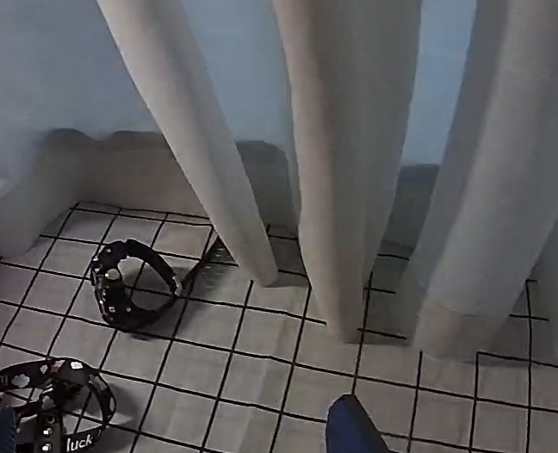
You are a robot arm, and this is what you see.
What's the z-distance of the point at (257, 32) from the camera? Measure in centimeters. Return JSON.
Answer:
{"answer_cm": 33.6}
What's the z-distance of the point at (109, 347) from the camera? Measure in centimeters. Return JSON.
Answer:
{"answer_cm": 39.1}
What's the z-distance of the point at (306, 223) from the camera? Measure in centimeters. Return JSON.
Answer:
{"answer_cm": 32.1}
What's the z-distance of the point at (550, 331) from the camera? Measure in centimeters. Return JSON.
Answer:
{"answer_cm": 39.7}
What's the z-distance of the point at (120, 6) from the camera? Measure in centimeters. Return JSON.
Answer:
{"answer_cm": 24.4}
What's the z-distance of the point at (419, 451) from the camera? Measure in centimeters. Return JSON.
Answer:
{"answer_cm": 34.1}
